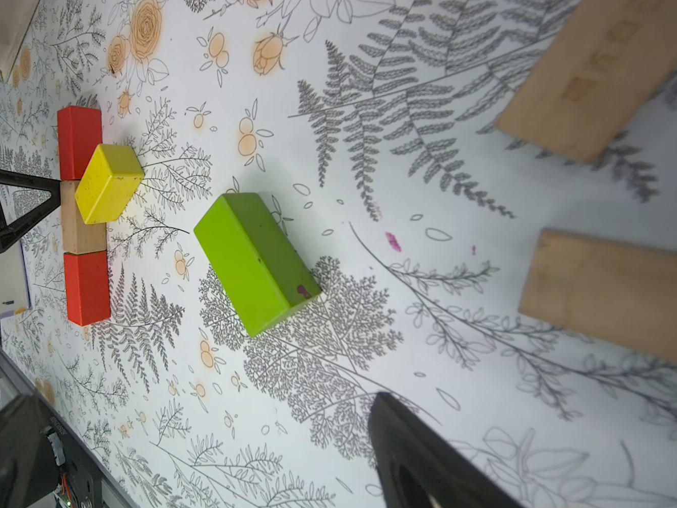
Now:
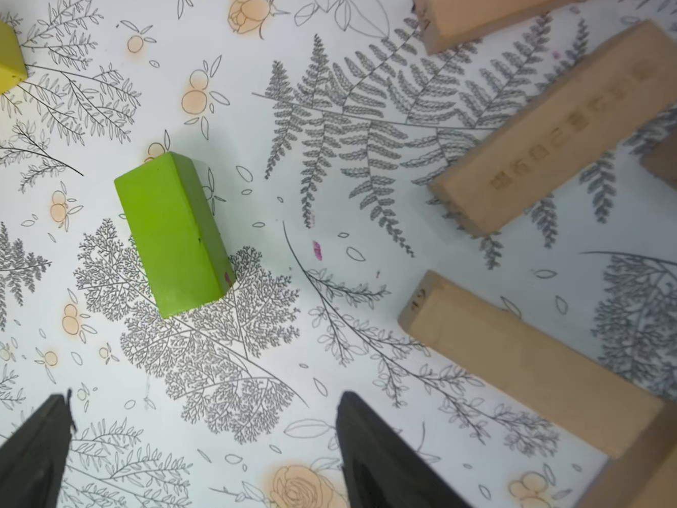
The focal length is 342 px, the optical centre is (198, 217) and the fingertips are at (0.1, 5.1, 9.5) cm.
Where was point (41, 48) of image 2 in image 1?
[147, 151]
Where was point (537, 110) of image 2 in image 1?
out of view
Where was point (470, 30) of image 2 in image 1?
out of view
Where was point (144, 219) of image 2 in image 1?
[219, 255]
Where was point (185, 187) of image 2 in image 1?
[240, 218]
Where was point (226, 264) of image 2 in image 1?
[305, 278]
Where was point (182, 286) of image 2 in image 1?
[256, 305]
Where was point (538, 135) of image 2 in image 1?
[615, 10]
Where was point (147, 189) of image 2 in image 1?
[215, 229]
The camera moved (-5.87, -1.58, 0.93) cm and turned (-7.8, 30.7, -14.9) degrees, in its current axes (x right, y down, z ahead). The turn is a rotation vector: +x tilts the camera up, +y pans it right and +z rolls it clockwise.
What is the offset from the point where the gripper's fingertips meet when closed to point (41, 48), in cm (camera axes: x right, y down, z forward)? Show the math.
Same point in image 1: (147, 151)
Lens distortion: small
With the camera's turn undone = (147, 151) rotated by (7.8, -30.7, 14.9) degrees = (-51, 33)
Parallax in x = -51 - 41 = -92 px
Pixels from centre = -51 - 198 = -249 px
Depth = (focal length * move right - pixels from centre * move ahead) / parallax = (342 * (-5.87) - (-249) * 0.93) / (-92) = (-2007.54 - (-231.57)) / (-92) = -1775.97 / (-92) = 19.3 cm
Right of the camera ≈ -8.9 cm
Down from the camera ≈ -8.9 cm
From the fingertips = (right, down, depth) - fingertips = (-8.9, -8.9, 19.3) - (0.1, 5.1, 9.5) = (-9.0, -14.0, 9.8) cm
Between the fingers? no
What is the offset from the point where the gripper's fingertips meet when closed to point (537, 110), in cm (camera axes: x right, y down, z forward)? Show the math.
Same point in image 1: out of view, so can't triangulate
Depth ≈ 11.9 cm
Right of the camera ≈ 11.9 cm
Down from the camera ≈ -3.5 cm
From the fingertips = (right, down, depth) - fingertips = (11.9, -3.5, 11.9) - (0.1, 5.1, 9.5) = (11.8, -8.6, 2.4) cm
Between the fingers? no
